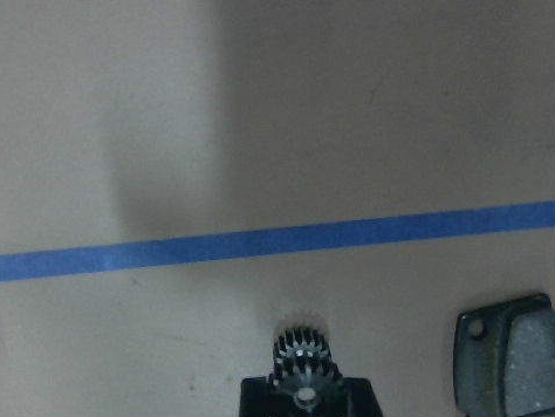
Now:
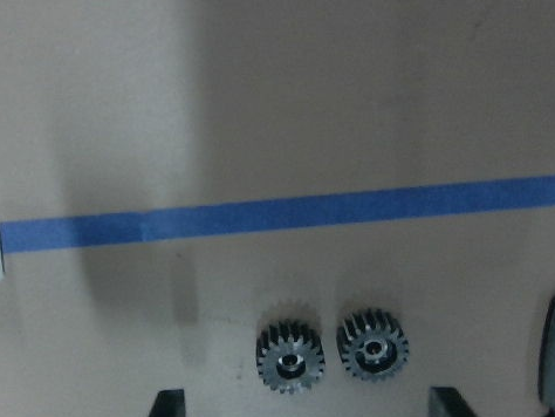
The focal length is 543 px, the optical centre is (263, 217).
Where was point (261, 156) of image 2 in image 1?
[202, 199]
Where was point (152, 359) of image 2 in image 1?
[116, 372]
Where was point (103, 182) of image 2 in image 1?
[71, 222]
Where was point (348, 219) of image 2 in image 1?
[278, 250]
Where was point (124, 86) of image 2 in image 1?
[87, 144]
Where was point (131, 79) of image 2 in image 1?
[93, 138]
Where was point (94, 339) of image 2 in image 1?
[65, 355]
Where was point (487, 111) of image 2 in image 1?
[388, 160]
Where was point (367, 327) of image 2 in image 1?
[294, 343]
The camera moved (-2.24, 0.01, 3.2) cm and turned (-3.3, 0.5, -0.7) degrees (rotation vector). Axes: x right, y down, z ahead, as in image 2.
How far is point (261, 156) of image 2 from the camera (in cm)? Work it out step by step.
In image 1: (202, 199)
Lens distortion: small
Corrected for the turn = (202, 199) rotated by (3.3, -0.5, 0.7) degrees = (197, 167)
Parallax in x = 197 - 261 = -64 px
Pixels from centre = 197 - 263 = -66 px
Depth = (focal length · move right - pixels from centre · move ahead) / parallax = (543 · (-2.24) - (-66) · 3.2) / (-64) = (-1216.32 - (-211.2)) / (-64) = -1005.12 / (-64) = 15.7 cm
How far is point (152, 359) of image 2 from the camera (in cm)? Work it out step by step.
In image 1: (116, 372)
Lens distortion: small
Corrected for the turn = (116, 372) rotated by (3.3, -0.5, 0.7) degrees = (111, 337)
Parallax in x = 111 - 152 = -41 px
Pixels from centre = 111 - 263 = -152 px
Depth = (focal length · move right - pixels from centre · move ahead) / parallax = (543 · (-2.24) - (-152) · 3.2) / (-41) = (-1216.32 - (-486.4)) / (-41) = -729.92 / (-41) = 17.8 cm
